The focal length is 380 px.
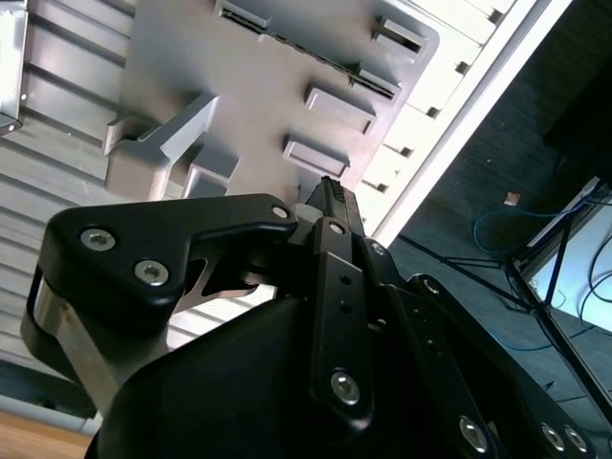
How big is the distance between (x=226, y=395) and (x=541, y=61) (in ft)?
4.185

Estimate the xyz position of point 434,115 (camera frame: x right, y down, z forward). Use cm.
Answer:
(10.9, -9.4, 31.8)

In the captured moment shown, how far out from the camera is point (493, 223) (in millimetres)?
1322

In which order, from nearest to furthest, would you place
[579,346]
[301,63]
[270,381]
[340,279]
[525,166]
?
[270,381] → [340,279] → [301,63] → [525,166] → [579,346]

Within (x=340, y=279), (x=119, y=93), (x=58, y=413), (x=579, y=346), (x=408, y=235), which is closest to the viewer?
(x=340, y=279)

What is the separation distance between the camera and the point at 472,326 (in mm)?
108

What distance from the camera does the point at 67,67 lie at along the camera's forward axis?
1.015ft

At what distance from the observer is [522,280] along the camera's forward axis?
117.6 centimetres

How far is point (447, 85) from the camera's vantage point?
303mm

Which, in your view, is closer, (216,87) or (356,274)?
(356,274)

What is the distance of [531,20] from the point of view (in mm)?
276

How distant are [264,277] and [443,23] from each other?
0.860ft

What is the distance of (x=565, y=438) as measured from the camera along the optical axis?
8.0 centimetres

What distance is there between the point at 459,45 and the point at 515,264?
3.760ft

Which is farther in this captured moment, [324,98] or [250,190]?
[250,190]

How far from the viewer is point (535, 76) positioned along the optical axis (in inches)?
41.62

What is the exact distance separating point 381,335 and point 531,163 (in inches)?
52.20

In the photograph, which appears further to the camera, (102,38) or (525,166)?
(525,166)

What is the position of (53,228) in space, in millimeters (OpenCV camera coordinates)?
(-50, 0, 75)

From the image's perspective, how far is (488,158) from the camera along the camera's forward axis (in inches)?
46.98

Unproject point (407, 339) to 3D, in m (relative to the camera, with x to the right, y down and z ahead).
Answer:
(0.023, 0.025, 0.085)

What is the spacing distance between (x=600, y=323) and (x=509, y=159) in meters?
0.733

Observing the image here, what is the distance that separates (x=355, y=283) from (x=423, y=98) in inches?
10.11
